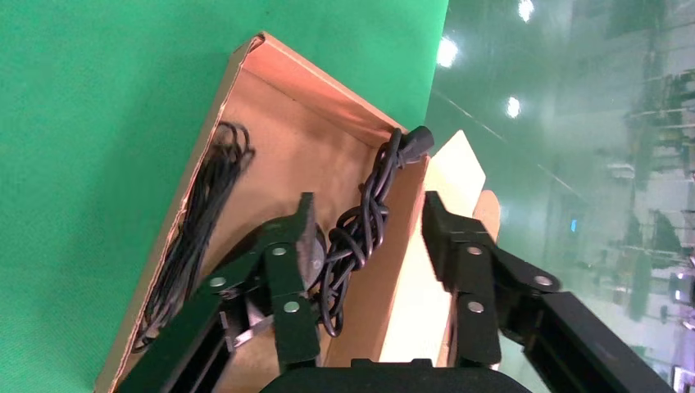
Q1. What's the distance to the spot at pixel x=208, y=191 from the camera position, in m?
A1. Around 0.248 metres.

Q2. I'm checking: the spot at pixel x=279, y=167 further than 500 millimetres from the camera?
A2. Nope.

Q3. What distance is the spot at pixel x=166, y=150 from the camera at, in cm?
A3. Around 23.9 centimetres.

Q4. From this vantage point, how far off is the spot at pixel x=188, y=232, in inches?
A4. Around 9.4 inches.

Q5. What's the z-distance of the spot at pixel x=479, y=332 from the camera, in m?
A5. Around 0.085 metres.

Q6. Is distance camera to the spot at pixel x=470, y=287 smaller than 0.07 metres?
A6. Nope.

